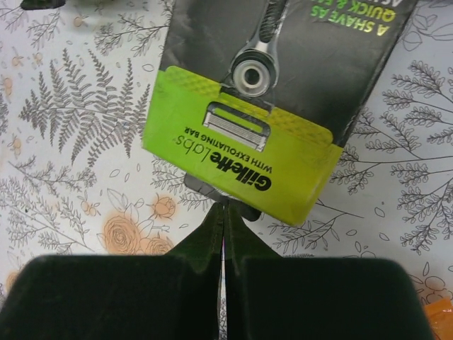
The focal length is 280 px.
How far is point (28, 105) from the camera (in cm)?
26.7
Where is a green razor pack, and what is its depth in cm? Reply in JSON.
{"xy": [265, 83], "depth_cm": 12.5}
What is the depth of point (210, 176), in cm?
14.6
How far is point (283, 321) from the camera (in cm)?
2.9
